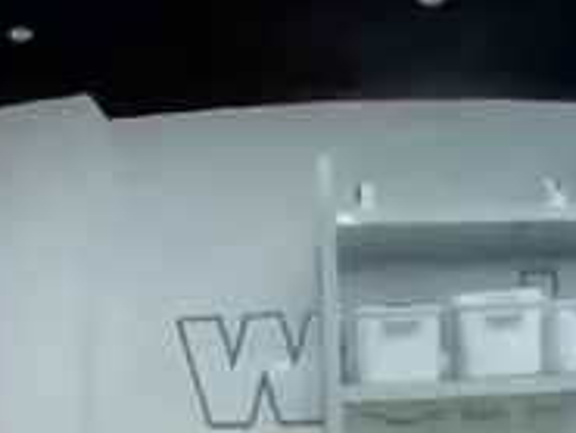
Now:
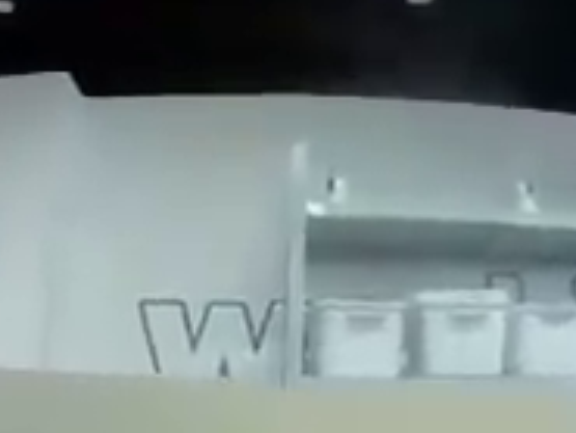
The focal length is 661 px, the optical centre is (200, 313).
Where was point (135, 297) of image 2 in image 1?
[173, 316]
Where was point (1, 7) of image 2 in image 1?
[19, 35]
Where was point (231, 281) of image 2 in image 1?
[266, 293]
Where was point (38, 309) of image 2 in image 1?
[76, 333]
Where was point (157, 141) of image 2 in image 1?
[184, 159]
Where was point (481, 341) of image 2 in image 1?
[518, 339]
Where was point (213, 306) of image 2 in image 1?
[250, 319]
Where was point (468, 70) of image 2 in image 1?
[487, 67]
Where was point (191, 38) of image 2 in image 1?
[210, 55]
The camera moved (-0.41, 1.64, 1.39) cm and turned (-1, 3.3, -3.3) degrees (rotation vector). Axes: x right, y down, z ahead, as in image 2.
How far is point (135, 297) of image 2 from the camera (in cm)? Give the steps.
Same point in image 1: (173, 316)
Lens distortion: small
Without the rotation = (173, 316) rotated by (1, -3.3, 3.3) degrees = (135, 302)
Shift in y = 302 - 297 = 5 px, too small to triangulate
Depth ≈ 271.1 cm
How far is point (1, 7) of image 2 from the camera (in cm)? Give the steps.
Same point in image 1: (19, 35)
Lens distortion: too large to triangulate
Depth ≈ 243.7 cm
